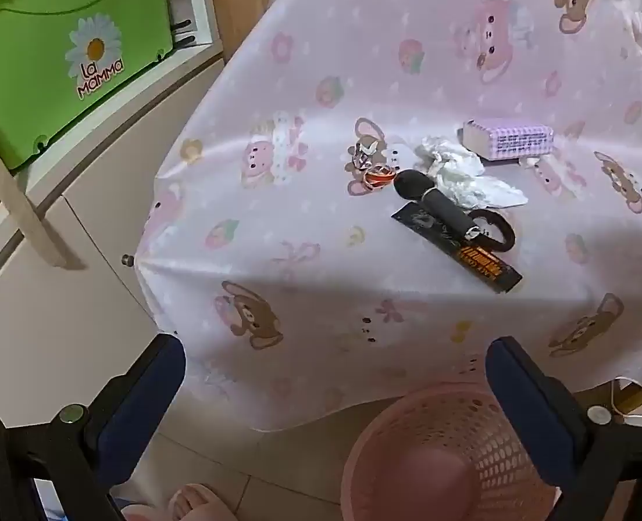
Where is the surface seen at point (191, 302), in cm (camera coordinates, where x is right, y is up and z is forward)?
(-10.2, -3.4, 26.8)

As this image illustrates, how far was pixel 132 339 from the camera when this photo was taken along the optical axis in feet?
1.774

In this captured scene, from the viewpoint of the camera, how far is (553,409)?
6.3 cm

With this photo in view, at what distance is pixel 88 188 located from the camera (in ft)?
1.316

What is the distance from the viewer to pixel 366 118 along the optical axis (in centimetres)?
31.7

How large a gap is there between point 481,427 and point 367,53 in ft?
1.502

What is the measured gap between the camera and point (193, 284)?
25.3 centimetres

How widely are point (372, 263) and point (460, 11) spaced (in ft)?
0.755

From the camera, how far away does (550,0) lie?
0.204 meters

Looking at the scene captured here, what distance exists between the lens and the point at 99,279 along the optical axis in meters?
0.451

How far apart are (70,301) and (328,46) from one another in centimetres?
44.6

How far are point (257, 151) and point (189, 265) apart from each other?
134mm

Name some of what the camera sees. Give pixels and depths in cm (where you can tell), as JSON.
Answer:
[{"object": "key ring", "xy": [372, 171]}, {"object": "black mini microphone", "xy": [437, 201], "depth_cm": 23.9}, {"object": "pink cartoon tablecloth", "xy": [451, 50], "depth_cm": 26.2}, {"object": "pink mesh bin", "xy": [427, 492]}, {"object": "black hair tie", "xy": [495, 229]}, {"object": "green La Mamma box", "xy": [56, 39], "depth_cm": 29.8}]

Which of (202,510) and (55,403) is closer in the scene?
(55,403)

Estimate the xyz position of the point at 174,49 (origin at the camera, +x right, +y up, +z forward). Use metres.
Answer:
(-0.293, 0.406, 0.567)

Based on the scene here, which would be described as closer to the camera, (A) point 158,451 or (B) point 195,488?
(B) point 195,488

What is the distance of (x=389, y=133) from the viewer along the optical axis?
0.319 m
